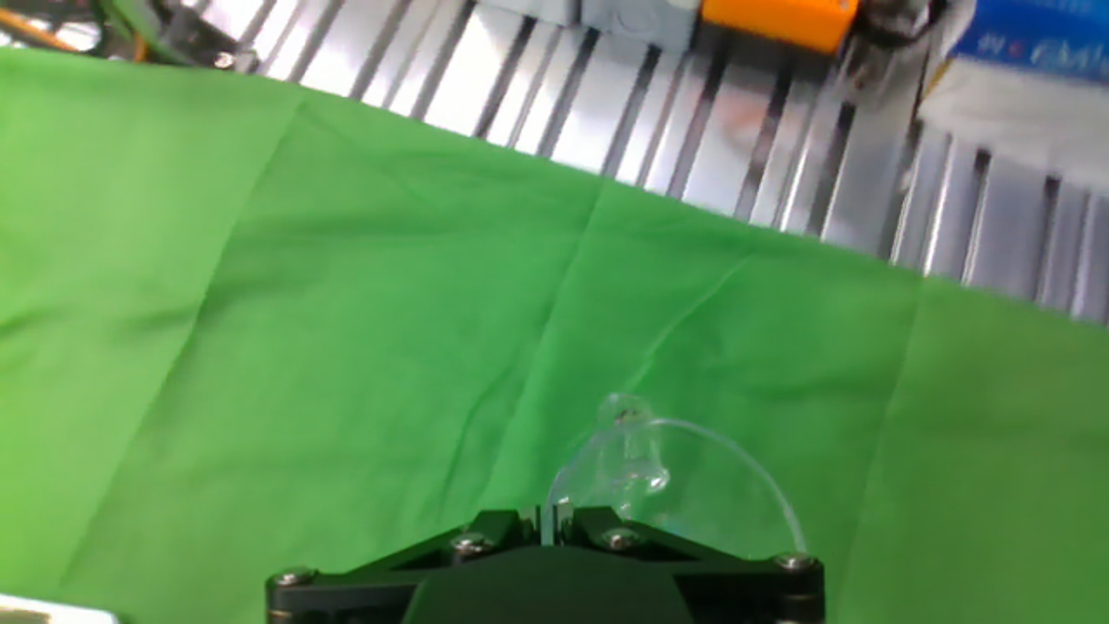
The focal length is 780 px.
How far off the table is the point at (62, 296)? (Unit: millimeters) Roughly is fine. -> 0
